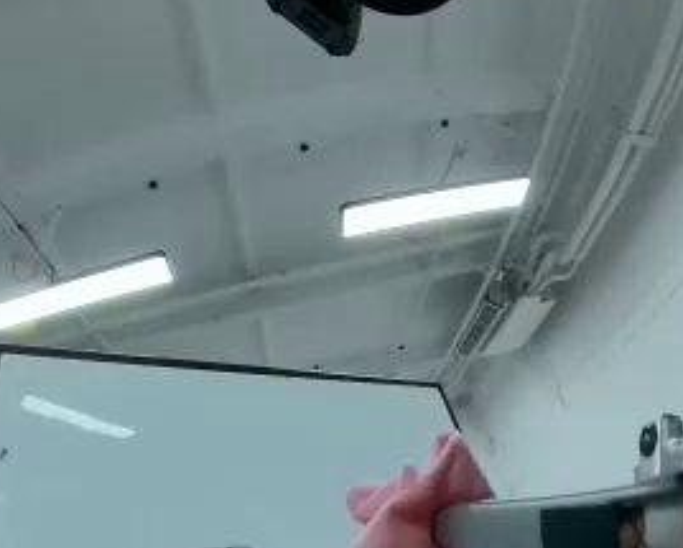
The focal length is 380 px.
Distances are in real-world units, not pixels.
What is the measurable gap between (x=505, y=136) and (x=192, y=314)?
2.835m

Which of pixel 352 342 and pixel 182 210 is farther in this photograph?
pixel 352 342

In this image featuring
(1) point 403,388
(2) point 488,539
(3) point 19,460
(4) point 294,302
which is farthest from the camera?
(4) point 294,302

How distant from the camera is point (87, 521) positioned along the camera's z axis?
1.346 feet

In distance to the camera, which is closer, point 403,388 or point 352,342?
point 403,388

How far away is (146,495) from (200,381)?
26.6 cm

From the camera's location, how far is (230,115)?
2278mm

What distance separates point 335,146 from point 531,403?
343.9 cm

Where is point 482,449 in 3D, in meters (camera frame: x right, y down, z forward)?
(1.969, 2.208, 4.907)

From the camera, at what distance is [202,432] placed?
64.2cm

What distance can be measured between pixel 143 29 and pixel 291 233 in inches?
67.61

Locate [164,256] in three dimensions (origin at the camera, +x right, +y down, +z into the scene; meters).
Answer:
(-0.858, -0.112, 1.783)

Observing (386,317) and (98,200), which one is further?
(386,317)

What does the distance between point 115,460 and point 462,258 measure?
133.75 inches

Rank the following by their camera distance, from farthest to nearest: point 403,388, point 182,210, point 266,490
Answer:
point 182,210
point 403,388
point 266,490

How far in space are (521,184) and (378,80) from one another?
105.9 cm

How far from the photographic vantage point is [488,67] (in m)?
2.673

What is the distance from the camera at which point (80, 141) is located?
78.12 inches

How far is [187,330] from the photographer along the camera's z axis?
10.068 feet

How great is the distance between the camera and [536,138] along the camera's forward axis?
3.193 meters

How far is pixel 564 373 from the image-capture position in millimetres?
3739

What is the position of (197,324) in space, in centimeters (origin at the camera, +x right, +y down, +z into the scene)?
(-114.4, 39.6, 294.9)

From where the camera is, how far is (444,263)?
11.495ft
